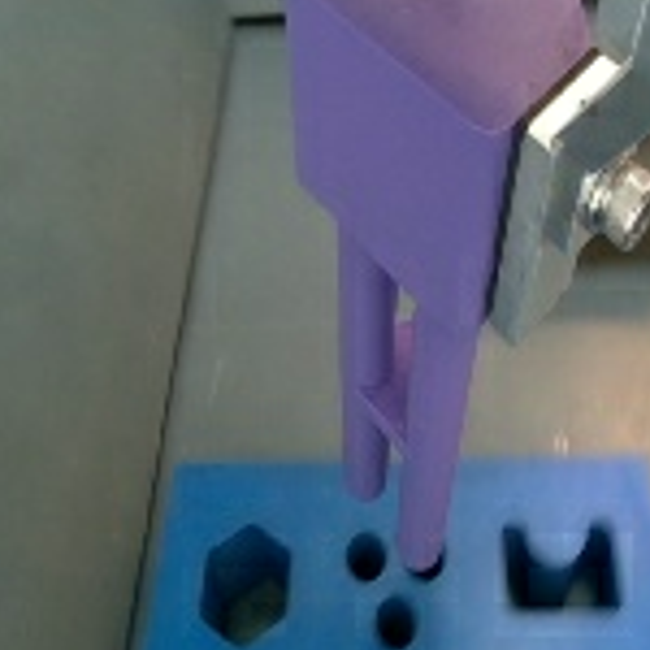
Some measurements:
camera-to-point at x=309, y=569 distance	30.6 cm.
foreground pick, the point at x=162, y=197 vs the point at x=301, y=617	The point at x=301, y=617.
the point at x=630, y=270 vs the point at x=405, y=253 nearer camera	The point at x=405, y=253.
